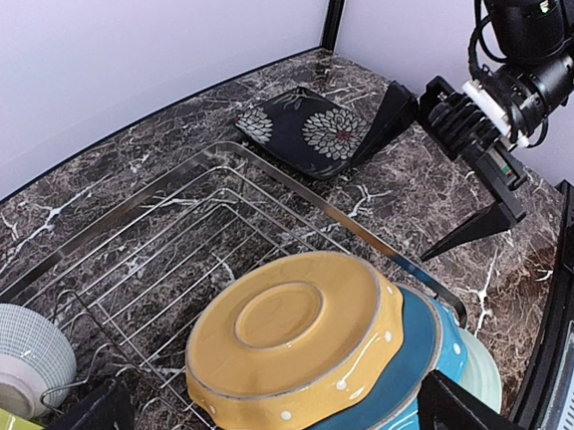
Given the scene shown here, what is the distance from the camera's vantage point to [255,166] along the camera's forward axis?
0.502m

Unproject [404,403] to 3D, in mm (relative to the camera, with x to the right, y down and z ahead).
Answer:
(69, 109, 170)

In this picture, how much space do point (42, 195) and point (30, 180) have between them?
71mm

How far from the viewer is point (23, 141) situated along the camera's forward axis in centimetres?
40.2

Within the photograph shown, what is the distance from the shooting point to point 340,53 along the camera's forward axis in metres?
0.892

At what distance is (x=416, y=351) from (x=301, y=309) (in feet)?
0.321

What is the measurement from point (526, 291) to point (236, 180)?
18.35 inches

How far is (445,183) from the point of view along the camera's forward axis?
54.2cm

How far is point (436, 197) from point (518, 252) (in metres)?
0.168

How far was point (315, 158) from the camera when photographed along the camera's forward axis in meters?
0.517

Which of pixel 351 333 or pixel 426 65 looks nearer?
pixel 351 333

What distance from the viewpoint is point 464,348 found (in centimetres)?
20.2

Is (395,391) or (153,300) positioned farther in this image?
(153,300)

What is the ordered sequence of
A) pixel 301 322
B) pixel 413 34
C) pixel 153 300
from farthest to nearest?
pixel 413 34
pixel 153 300
pixel 301 322

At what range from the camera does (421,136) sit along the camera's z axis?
24.46 inches

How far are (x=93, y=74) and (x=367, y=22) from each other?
684 millimetres

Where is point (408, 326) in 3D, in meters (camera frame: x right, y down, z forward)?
(0.089, 0.081, 0.231)

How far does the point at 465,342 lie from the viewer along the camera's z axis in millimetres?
222

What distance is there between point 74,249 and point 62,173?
6.01 inches

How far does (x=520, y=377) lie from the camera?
1.089 ft

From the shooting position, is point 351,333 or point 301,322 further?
point 301,322

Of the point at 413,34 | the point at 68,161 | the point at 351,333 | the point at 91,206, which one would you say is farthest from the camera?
the point at 413,34

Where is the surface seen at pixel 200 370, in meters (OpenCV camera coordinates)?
(-0.065, 0.120, 0.238)
